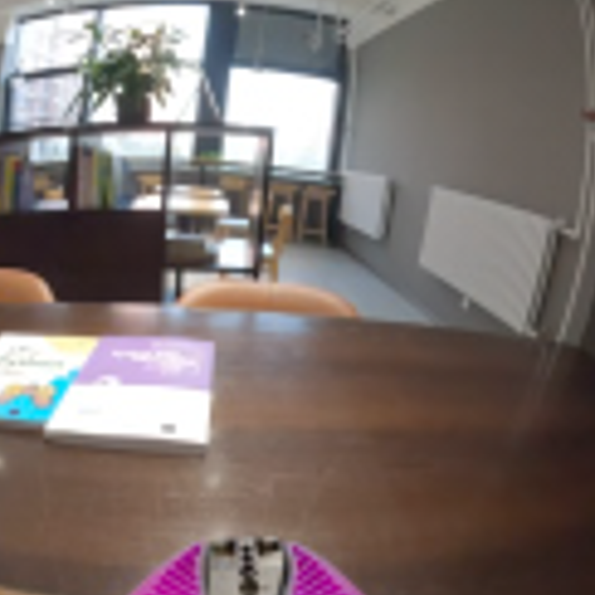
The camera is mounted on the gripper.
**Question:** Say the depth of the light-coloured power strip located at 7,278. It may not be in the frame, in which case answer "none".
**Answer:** none

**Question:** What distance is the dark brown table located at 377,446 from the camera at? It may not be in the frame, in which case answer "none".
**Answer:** Somewhere near 0.51 m.

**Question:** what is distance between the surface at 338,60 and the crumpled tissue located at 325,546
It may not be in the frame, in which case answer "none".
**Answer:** none

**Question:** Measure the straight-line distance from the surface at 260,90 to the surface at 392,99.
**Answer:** Somewhere around 2.14 m.

